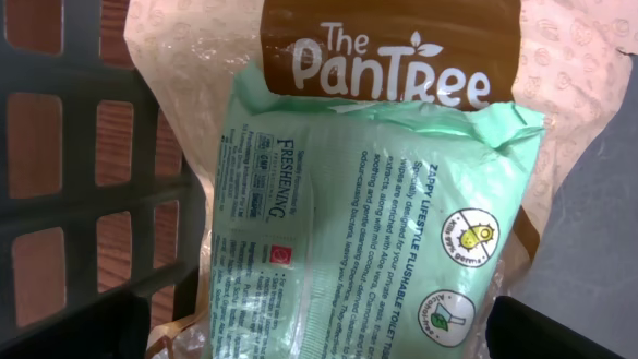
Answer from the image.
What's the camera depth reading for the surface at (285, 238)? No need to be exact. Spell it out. nine centimetres
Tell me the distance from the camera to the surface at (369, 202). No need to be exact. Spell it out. eight centimetres
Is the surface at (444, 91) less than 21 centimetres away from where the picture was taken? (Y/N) Y
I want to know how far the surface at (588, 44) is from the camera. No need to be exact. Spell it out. ten centimetres
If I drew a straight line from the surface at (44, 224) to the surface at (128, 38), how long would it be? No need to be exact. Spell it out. six centimetres
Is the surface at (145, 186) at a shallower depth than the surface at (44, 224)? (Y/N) N
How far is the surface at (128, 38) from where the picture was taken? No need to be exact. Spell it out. eleven centimetres
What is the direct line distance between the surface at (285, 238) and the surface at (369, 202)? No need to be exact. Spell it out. two centimetres
